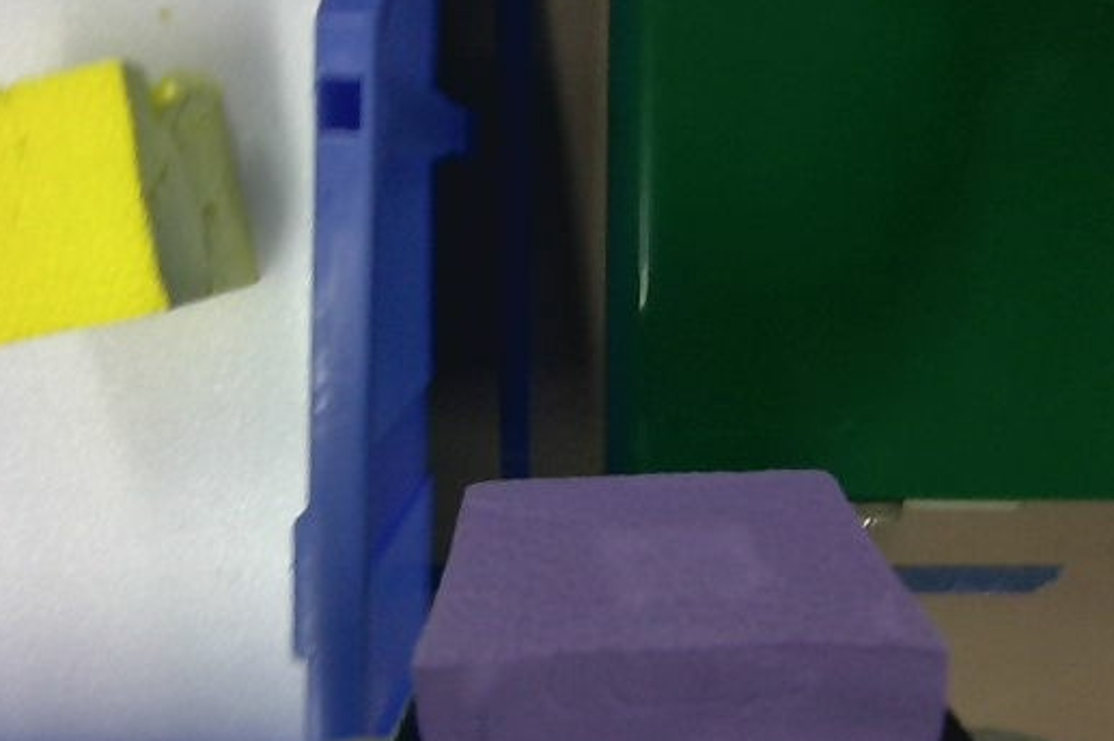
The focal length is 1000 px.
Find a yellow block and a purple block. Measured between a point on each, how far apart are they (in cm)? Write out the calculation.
Yellow block: at (74, 194), depth ≈ 24.3 cm
Purple block: at (658, 653), depth ≈ 10.6 cm
Difference across the image ≈ 14.8 cm
Depth difference = 24.3 - 10.6 = 13.7 cm
Total distance = sqrt(difference across the image^2 + depth difference^2) = sqrt(14.8^2 + 13.7^2) = 20.2 cm
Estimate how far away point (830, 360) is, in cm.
26.1
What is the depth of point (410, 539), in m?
0.292
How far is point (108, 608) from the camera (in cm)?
32.0
